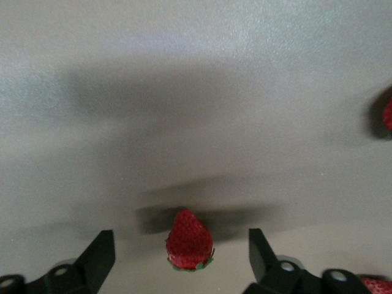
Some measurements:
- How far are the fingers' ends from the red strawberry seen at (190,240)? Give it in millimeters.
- About 16 mm.
